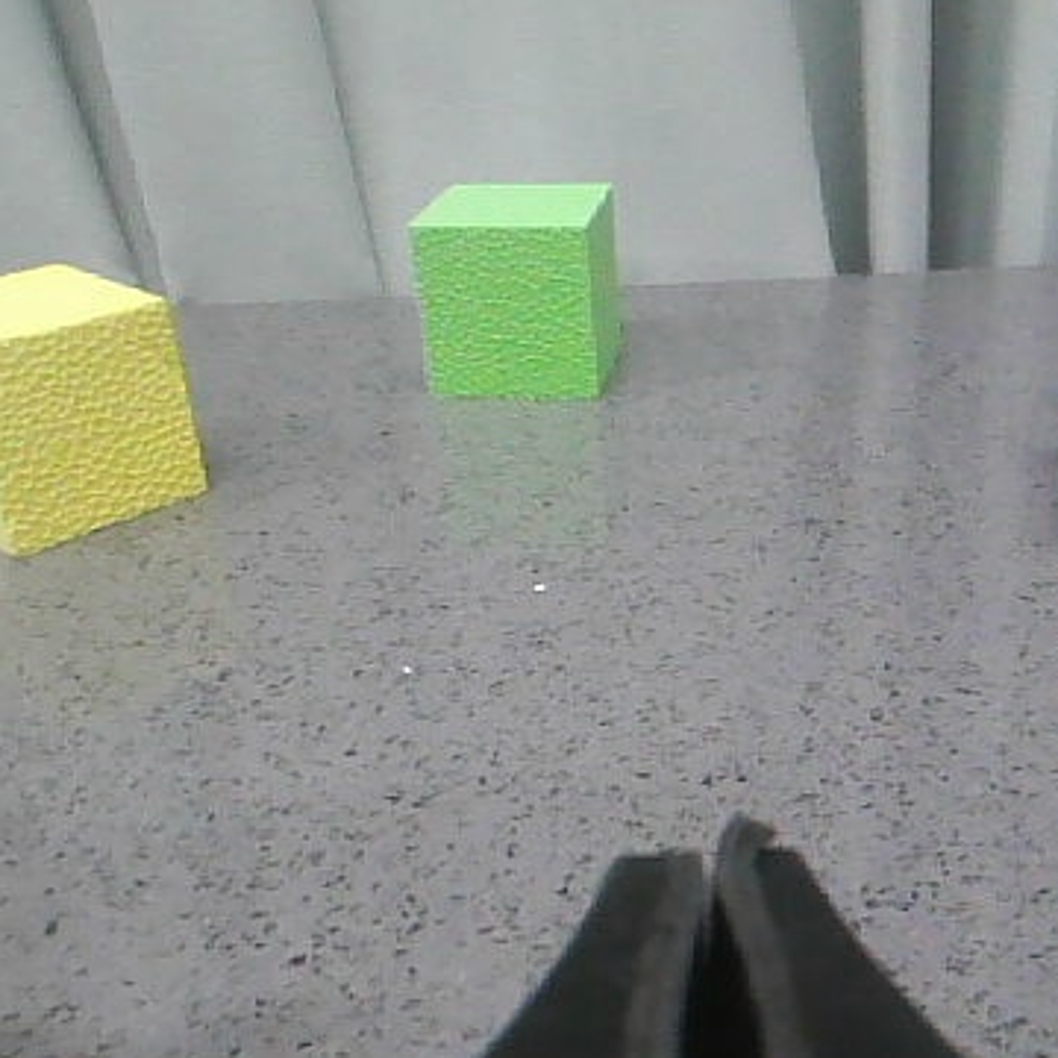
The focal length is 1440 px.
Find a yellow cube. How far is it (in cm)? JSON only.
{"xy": [39, 380], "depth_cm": 39.1}
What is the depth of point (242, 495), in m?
0.44
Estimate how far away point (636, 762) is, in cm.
30.7
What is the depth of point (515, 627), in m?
0.36
